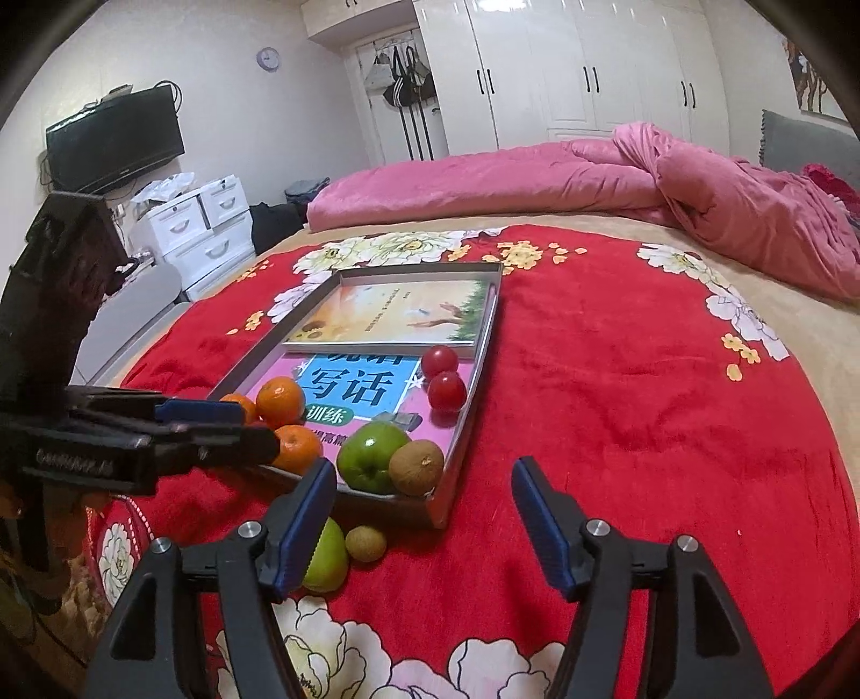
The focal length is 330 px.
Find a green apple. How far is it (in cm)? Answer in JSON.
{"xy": [365, 455], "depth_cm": 16.4}
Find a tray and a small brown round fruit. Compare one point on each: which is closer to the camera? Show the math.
Tray: pixel (353, 379), depth ≈ 28.1 cm
Small brown round fruit: pixel (416, 464), depth ≈ 14.5 cm
Depths: 14.5 < 28.1
Closer: small brown round fruit
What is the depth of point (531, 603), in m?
0.12
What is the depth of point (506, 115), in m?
1.87
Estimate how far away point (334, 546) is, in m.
0.15
